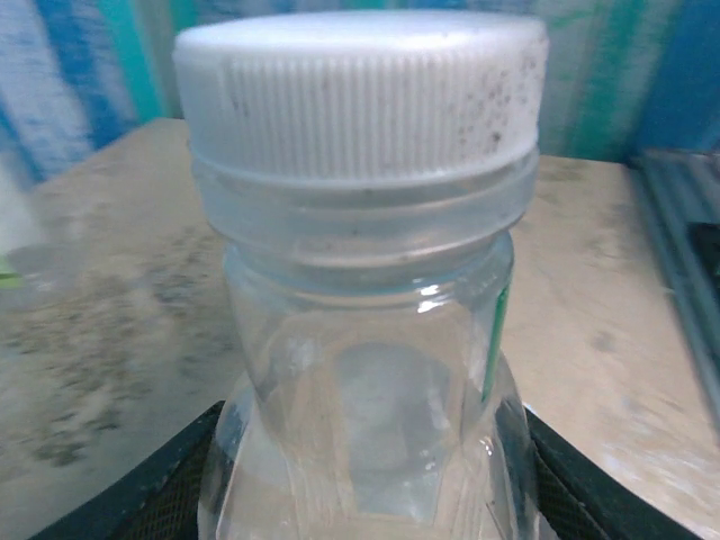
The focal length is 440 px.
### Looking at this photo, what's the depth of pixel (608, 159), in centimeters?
62.3

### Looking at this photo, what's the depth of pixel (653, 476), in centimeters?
25.2

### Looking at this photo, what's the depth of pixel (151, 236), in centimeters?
45.3

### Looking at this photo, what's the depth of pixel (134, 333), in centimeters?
34.8

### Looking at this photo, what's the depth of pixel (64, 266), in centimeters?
41.8

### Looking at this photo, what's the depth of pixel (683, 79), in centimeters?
53.8

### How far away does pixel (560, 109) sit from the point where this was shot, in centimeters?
59.8

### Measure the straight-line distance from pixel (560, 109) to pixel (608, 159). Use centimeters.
10.3

